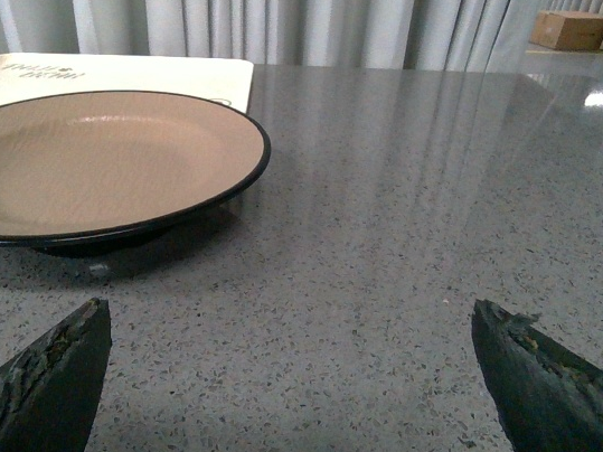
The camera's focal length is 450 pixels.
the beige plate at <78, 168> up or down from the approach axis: down
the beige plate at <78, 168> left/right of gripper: left
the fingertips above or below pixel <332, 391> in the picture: above
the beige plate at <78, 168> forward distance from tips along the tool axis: 8.1 in
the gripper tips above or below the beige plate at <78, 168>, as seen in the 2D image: below
